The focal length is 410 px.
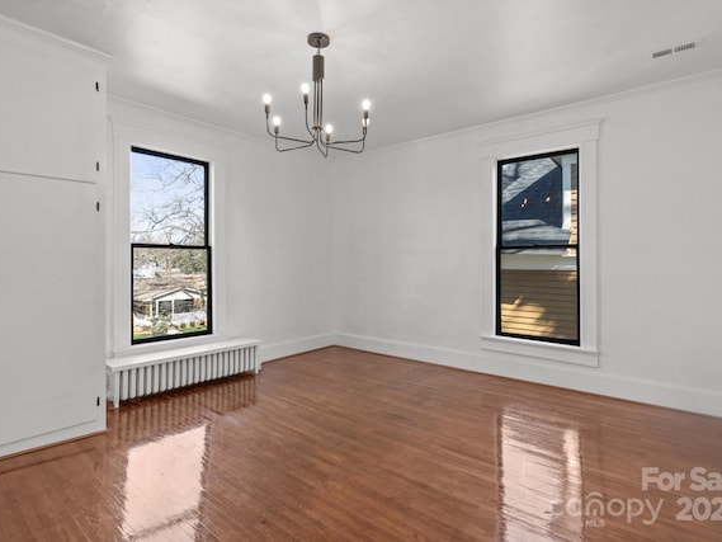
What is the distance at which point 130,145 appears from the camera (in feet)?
14.1

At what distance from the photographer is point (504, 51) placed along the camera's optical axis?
127 inches

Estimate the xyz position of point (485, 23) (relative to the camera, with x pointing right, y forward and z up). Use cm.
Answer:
(87, 284, 173)

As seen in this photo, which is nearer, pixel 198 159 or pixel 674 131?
pixel 674 131

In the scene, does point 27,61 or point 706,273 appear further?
point 706,273

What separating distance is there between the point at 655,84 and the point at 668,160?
2.42ft

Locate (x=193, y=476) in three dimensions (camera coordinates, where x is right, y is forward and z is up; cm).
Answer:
(-107, 262, -131)

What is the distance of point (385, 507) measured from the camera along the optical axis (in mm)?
2278

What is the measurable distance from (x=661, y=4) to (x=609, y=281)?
2469 mm

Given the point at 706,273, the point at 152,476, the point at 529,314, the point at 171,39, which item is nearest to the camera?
the point at 152,476

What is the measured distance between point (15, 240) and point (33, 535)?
1.96 m

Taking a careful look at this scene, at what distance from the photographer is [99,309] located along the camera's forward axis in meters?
3.37

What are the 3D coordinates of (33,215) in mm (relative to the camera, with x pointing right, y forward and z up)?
(-2402, 3033, 410)

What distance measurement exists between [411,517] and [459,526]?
10.0 inches

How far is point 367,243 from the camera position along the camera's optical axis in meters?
6.29

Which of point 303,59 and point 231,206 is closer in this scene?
point 303,59

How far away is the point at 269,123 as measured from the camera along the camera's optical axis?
4.91 metres

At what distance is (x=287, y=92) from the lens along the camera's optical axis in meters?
4.00

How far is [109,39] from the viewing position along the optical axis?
3.12 meters

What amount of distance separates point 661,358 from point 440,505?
293 cm

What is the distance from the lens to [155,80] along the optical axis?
3783mm

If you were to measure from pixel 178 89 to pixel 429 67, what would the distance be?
7.89 ft

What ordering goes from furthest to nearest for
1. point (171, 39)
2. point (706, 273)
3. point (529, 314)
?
point (529, 314), point (706, 273), point (171, 39)
